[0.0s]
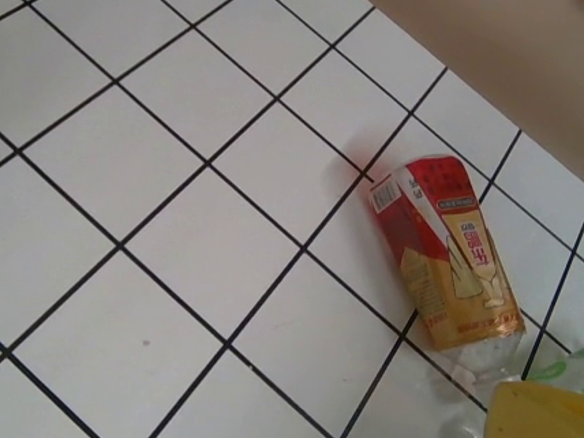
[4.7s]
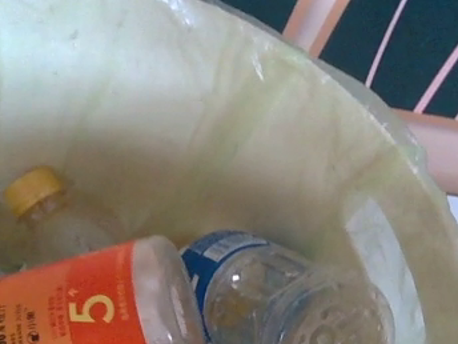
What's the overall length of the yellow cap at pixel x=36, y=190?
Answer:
3.2cm
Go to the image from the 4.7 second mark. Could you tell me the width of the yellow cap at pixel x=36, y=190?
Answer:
1.9cm
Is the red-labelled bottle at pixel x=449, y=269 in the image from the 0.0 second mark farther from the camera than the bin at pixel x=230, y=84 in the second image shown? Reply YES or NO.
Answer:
YES
